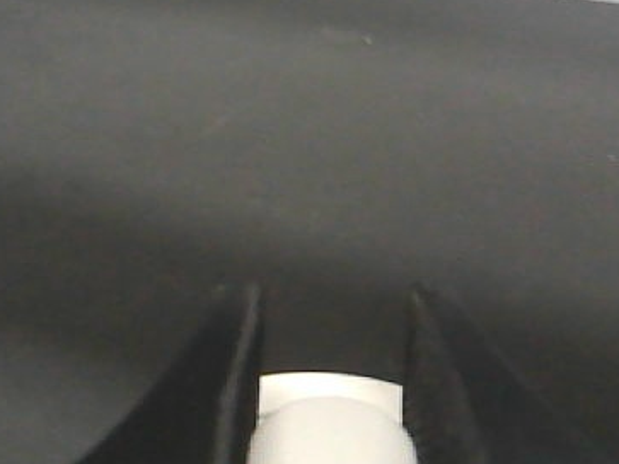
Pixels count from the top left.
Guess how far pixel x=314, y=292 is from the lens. 31.1 cm.
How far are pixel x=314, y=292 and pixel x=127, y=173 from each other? 12.1 cm.
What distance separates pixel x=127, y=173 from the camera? 38.3 cm.
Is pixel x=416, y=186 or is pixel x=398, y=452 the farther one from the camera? Pixel x=416, y=186.
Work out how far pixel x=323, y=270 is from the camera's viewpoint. 32.2 cm.
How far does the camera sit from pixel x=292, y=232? 34.4 cm.
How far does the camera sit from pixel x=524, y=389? 9.5 cm.
